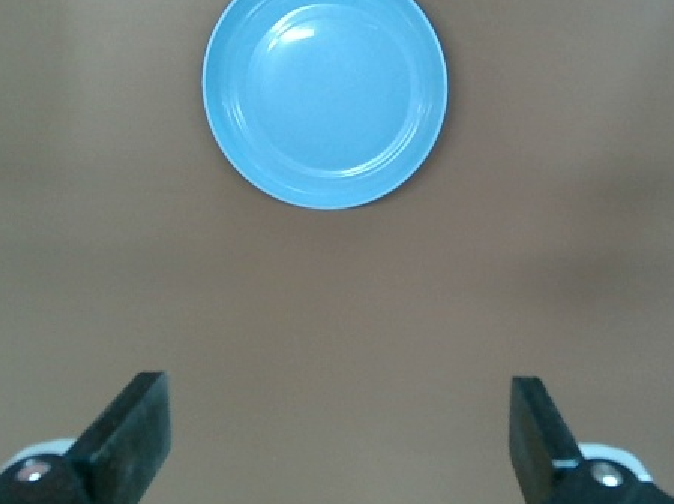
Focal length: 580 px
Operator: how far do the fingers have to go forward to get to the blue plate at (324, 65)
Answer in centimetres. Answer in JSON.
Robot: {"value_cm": 33}
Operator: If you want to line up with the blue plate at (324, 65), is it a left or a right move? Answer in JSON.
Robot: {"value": "left"}
